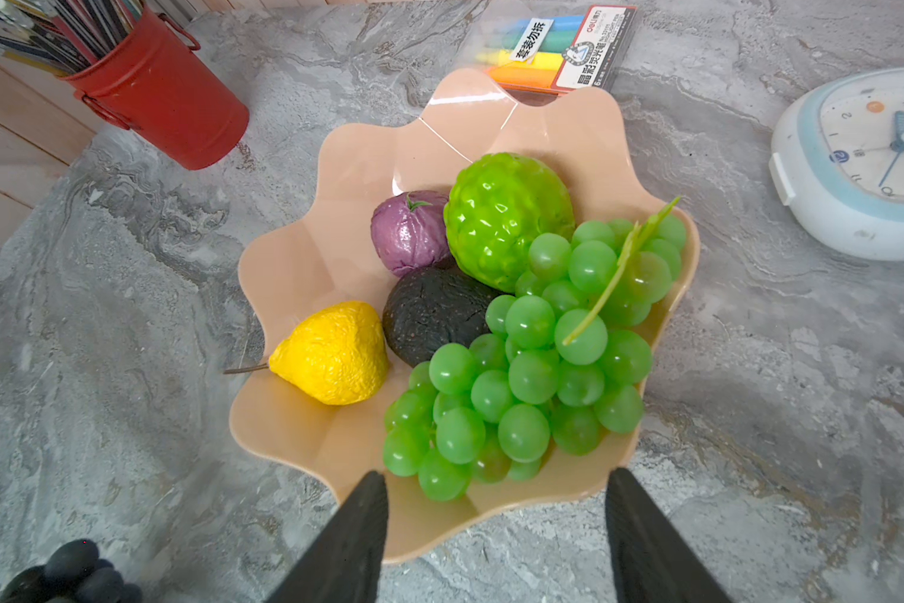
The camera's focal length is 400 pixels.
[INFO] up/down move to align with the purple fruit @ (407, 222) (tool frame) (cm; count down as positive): -0.2
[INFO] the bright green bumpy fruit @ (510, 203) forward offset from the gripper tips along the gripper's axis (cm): 12.8
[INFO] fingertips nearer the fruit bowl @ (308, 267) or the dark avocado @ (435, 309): dark avocado
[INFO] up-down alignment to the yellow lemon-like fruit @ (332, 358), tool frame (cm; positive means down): 4.2
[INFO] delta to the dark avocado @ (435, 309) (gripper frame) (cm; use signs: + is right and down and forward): -2.8, 2.5, 11.3
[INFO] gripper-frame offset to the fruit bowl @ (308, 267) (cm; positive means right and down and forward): -11.8, 3.3, 17.4
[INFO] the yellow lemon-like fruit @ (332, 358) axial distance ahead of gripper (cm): 9.7
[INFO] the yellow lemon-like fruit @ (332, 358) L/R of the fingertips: left
